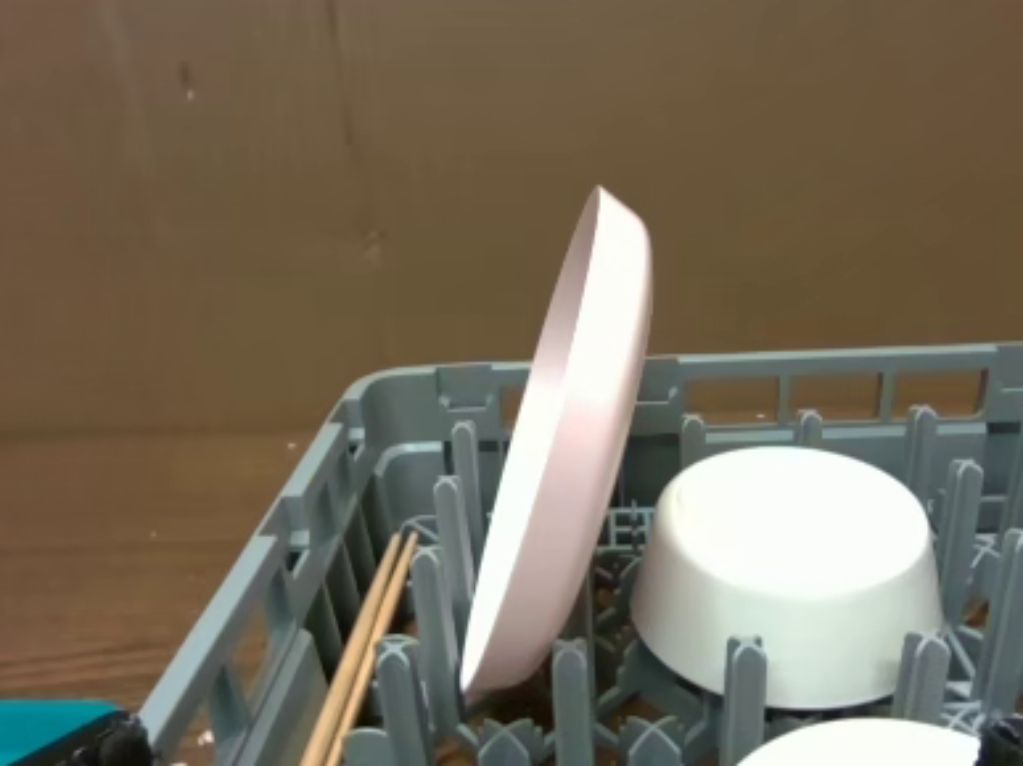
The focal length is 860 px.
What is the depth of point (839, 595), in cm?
27.5
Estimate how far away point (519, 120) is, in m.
0.545
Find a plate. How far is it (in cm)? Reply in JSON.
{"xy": [588, 360], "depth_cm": 22.9}
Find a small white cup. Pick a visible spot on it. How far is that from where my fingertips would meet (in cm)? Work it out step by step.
Where the fingertips would meet: at (558, 763), depth ≈ 9.5 cm
Small white cup: at (789, 556), depth ≈ 28.7 cm
Ahead = object depth − fingertip depth = 28.7 − 9.5 = 19.2 cm
Right of the fingertips ≈ 7.7 cm
Down from the fingertips ≈ 0.1 cm
Distance = √(ahead² + right² + down²) = √(19.2² + 7.7² + 0.1²) = 20.7 cm
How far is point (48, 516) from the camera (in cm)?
53.8
